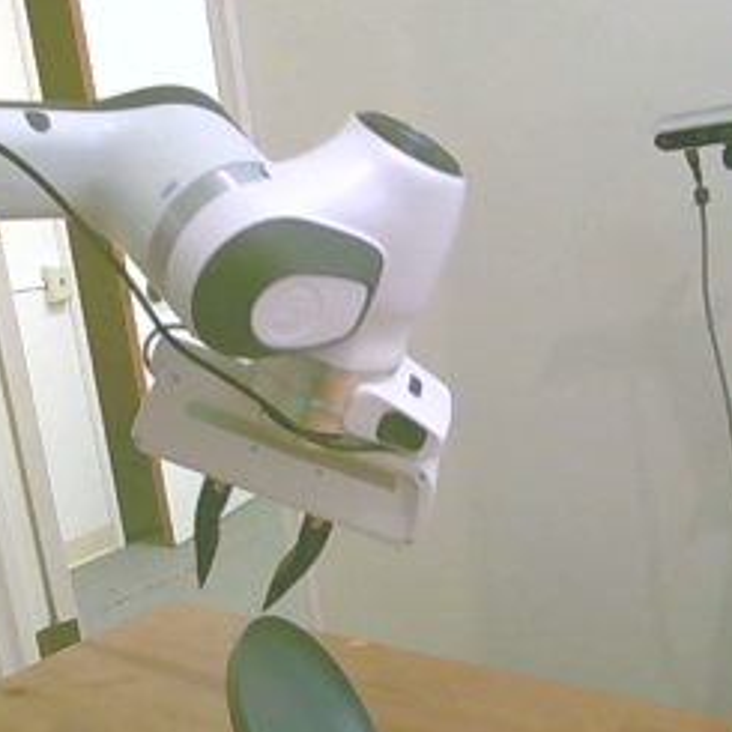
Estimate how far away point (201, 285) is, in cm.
58.2
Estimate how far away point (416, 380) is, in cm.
73.3
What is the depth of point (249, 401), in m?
0.728
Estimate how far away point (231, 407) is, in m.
0.736
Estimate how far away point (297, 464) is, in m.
0.748
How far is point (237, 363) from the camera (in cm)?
73.1
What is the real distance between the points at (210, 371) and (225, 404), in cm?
2.5
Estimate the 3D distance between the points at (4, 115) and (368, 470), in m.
0.302
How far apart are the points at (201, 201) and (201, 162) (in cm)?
2.9
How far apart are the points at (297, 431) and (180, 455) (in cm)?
8.6
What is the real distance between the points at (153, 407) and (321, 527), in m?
0.136
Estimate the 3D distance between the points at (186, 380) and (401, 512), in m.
0.160
